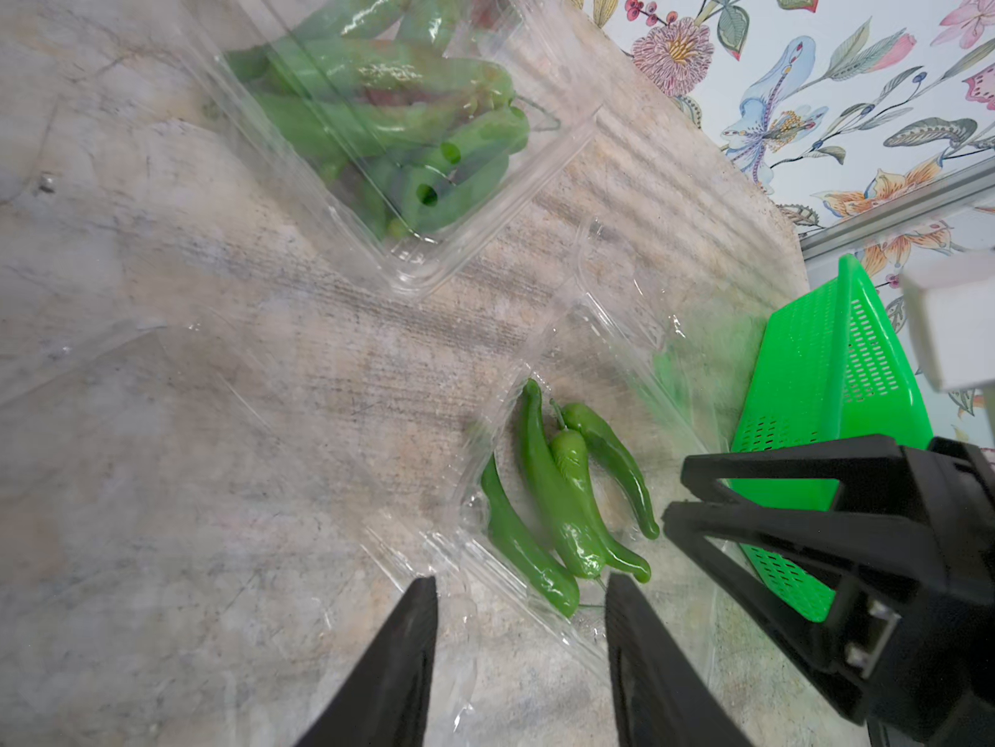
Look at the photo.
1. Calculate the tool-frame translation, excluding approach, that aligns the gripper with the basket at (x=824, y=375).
It's 24.1 cm right and 7.1 cm down.
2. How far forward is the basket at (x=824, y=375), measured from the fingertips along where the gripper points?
Close to 23.3 cm.
